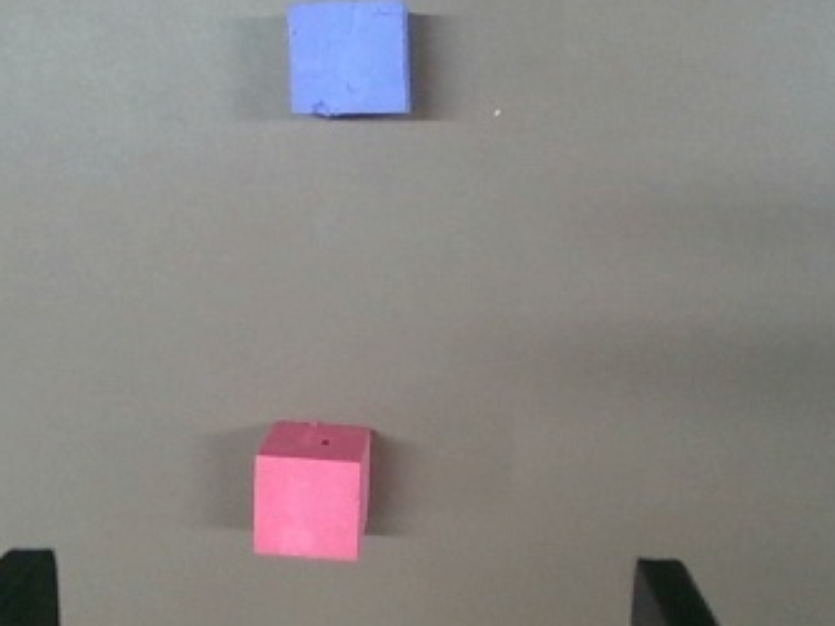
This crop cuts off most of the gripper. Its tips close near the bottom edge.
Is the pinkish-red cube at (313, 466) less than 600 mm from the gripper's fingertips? yes
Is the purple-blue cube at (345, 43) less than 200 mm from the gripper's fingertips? no
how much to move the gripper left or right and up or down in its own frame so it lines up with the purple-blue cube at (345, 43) 23 mm to the left / 137 mm up
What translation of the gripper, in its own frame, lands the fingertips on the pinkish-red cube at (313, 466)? 44 mm to the left / 96 mm down / 376 mm forward
